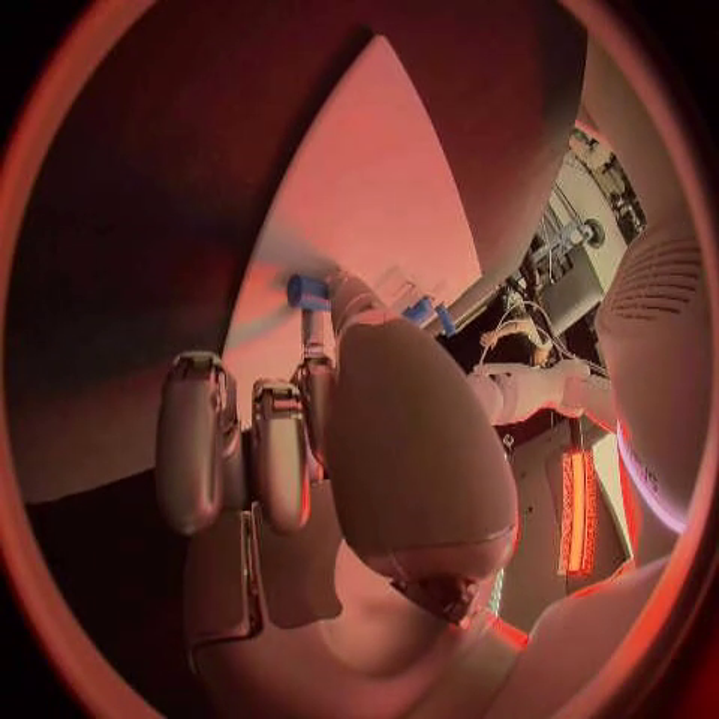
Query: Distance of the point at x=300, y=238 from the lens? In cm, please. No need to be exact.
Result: 9 cm
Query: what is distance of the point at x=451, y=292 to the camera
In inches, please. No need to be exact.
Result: 12 in
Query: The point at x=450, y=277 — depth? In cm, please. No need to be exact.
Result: 24 cm
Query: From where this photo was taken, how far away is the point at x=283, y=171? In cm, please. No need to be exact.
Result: 6 cm
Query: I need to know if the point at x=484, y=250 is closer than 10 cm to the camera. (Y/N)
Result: N
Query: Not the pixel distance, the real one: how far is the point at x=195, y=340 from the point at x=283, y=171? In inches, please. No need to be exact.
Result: 4 in
